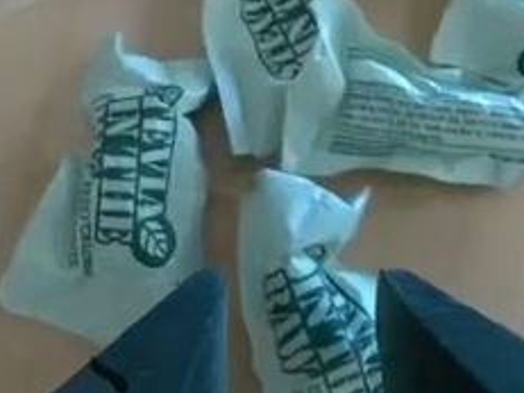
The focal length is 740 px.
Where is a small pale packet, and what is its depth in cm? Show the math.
Location: (107, 251)
Endpoints: (76, 332), (191, 59)
Size in the image = sqrt((191 - 76)^2 + (332 - 59)^2) = 296 px
Actual size ≈ 5.1 cm
Distance = focal length * actual size / size in the image = 740 * 5.1 / 296 = 12.7 cm
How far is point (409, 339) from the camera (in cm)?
9.2
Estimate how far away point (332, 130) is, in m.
0.124
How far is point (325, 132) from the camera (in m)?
0.124
